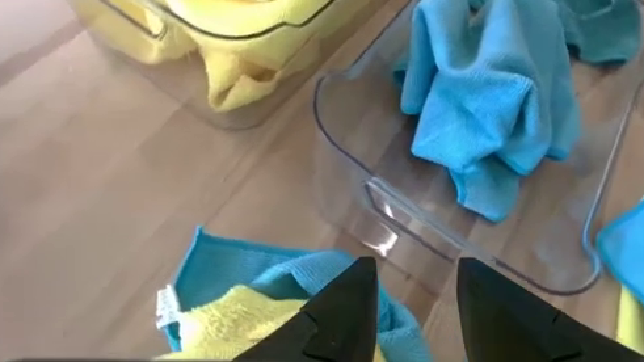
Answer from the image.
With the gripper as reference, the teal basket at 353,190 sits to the left.
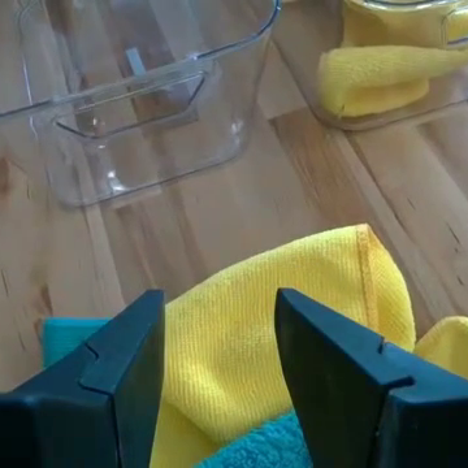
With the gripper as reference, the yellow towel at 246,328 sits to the right.
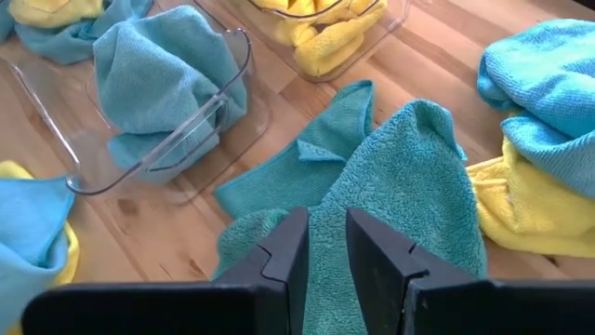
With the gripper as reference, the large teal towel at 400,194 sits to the right.
